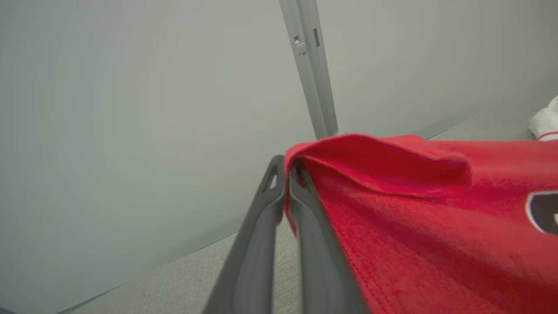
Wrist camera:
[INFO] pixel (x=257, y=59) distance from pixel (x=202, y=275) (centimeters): 28.7
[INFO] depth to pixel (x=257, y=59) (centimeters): 31.3
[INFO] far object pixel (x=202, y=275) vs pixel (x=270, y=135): pixel (x=270, y=135)
